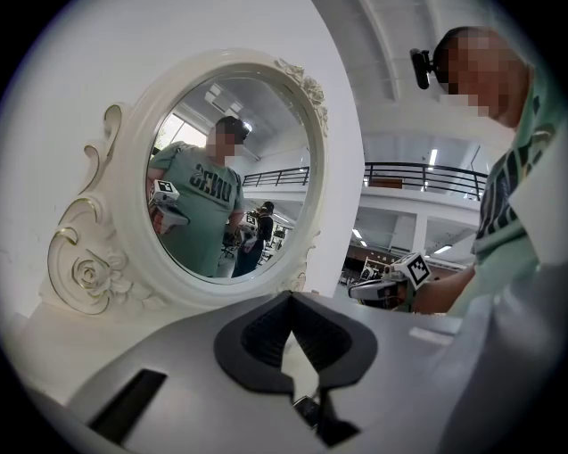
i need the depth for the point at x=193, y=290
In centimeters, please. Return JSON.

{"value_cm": 20.7}

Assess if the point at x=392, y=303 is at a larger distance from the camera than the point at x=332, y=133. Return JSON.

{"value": false}

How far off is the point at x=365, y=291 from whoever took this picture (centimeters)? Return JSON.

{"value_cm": 25.0}

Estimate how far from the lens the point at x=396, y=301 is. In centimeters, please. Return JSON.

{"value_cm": 23.6}

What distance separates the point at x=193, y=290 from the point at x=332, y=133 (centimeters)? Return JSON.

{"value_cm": 67.3}

